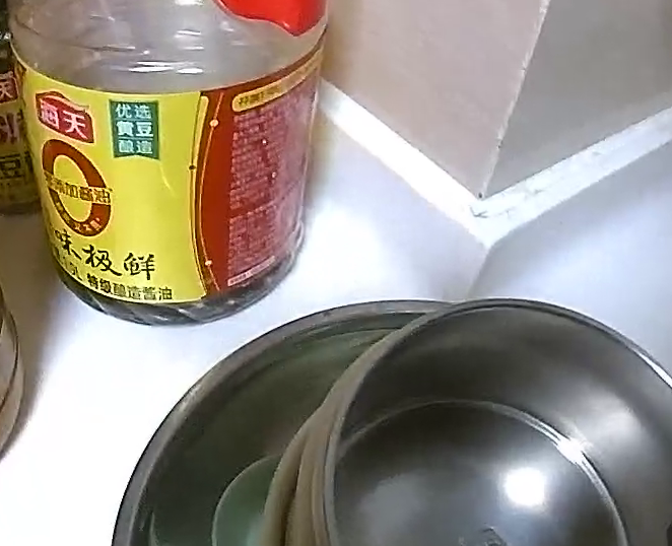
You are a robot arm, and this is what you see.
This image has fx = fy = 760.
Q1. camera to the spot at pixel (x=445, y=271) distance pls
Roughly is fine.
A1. 13 inches.

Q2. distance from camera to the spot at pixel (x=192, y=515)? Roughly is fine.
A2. 9 inches.

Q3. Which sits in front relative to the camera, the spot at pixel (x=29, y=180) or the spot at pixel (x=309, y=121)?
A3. The spot at pixel (x=309, y=121).

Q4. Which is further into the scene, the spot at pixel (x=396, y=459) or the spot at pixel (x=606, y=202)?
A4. The spot at pixel (x=606, y=202).

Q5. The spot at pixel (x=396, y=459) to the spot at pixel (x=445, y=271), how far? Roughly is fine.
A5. 6 inches.

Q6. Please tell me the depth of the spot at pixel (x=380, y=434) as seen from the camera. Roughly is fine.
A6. 8 inches.

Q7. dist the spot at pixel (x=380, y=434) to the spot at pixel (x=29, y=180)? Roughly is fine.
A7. 9 inches.

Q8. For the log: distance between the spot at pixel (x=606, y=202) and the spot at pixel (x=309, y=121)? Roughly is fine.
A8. 7 inches.

